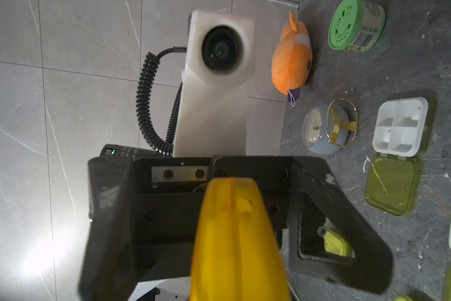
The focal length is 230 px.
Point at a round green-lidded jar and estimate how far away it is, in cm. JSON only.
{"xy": [358, 17], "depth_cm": 33.3}
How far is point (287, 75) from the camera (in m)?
0.513
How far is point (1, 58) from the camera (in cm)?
59.7
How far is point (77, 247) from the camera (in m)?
0.725
